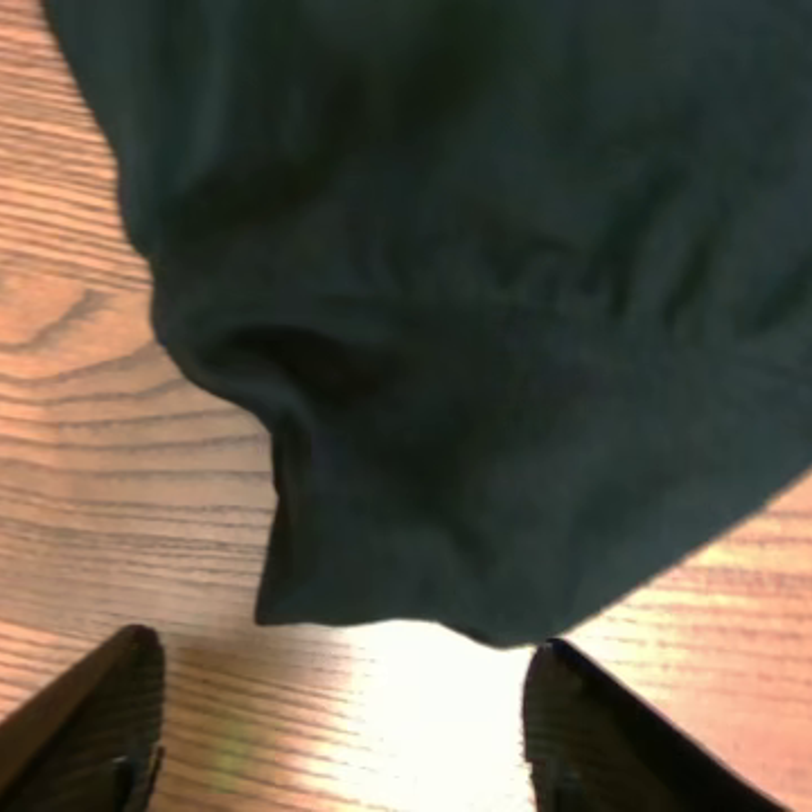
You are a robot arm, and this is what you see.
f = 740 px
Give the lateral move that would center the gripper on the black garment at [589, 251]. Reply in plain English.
I'd say 0.062 m to the right.
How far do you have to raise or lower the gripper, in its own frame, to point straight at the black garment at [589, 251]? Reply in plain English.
Roughly 0.025 m up.
